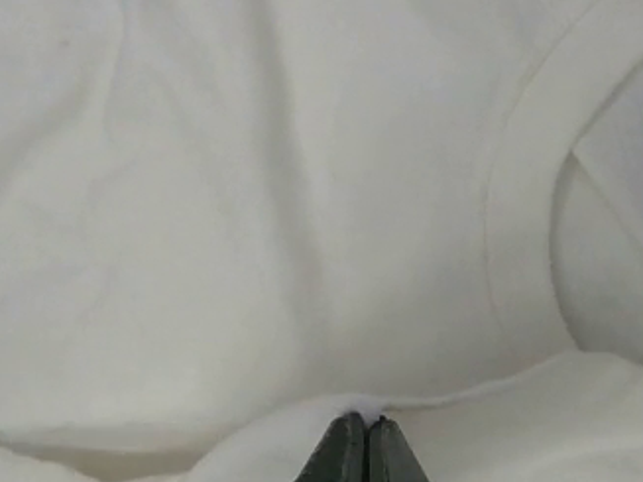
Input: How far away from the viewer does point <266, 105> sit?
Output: Approximately 27.5 centimeters
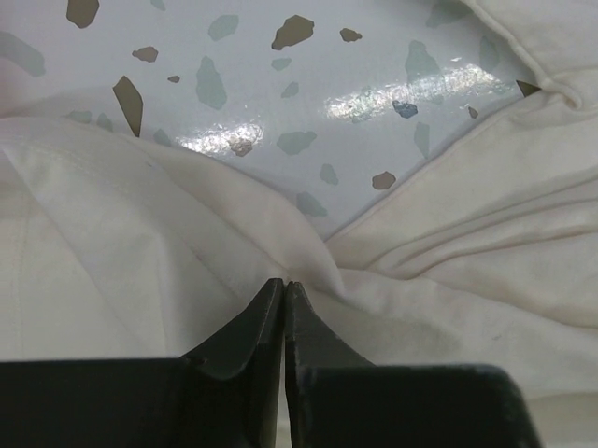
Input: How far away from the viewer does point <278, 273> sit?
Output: Approximately 15.0 centimeters
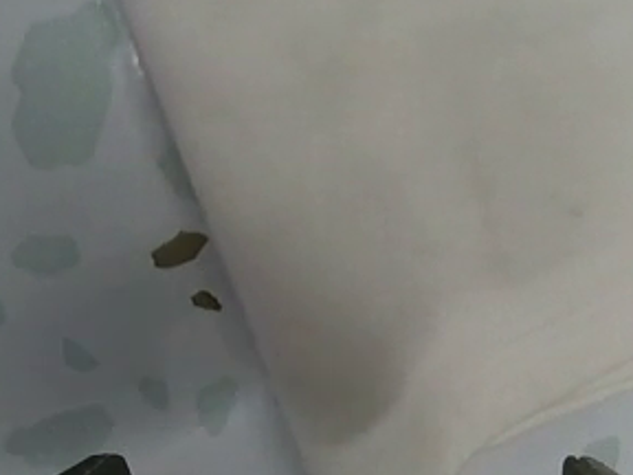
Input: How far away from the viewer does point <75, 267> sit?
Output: Approximately 15.5 centimeters
